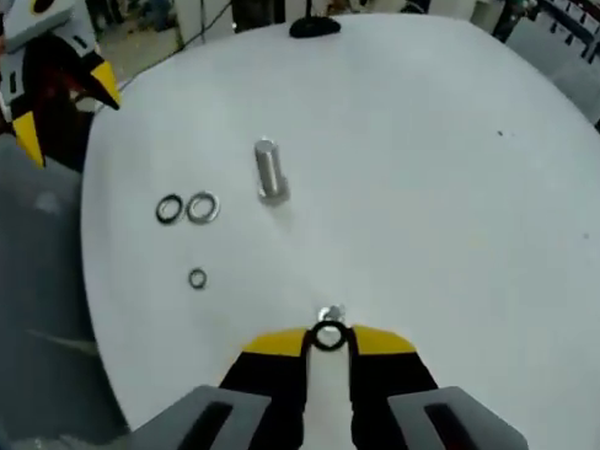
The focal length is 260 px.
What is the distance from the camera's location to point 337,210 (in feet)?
0.809

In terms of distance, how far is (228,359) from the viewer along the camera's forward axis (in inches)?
7.43

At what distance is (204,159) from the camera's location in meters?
0.282

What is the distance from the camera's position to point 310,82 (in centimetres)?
34.5

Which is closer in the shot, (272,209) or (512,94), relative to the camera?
(272,209)

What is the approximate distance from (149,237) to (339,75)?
13.71 inches

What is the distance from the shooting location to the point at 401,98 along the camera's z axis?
1.078 feet

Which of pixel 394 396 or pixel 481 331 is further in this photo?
pixel 481 331

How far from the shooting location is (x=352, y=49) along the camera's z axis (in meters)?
0.402

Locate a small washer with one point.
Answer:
(327, 336)

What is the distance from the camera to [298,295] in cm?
21.2

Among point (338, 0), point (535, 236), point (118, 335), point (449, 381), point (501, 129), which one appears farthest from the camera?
point (338, 0)

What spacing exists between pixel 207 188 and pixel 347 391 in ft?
0.769

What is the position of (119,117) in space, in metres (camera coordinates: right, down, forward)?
(-0.311, -0.176, 0.338)

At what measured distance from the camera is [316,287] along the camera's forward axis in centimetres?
21.5

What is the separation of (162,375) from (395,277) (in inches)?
8.93

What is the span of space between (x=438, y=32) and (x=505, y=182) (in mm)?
536

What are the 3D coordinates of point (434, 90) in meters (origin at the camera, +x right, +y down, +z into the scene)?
(0.218, -0.220, 0.344)
